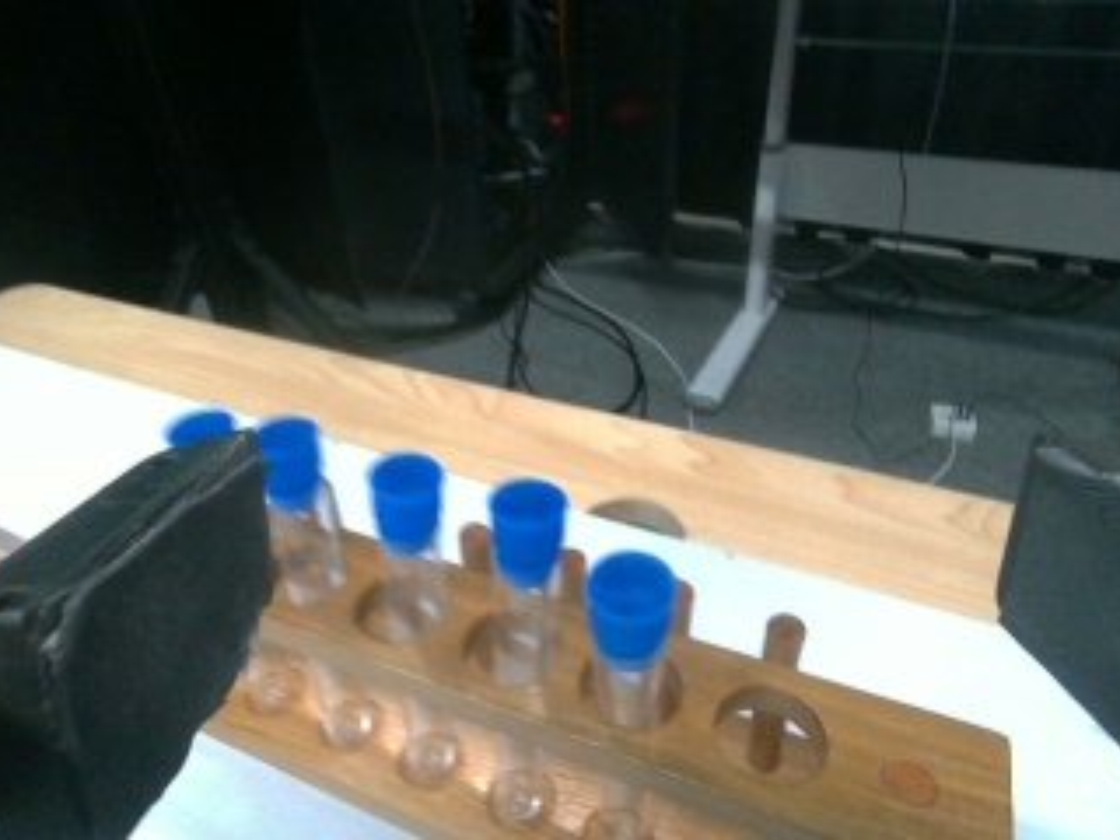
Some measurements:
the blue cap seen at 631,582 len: 0.02 m
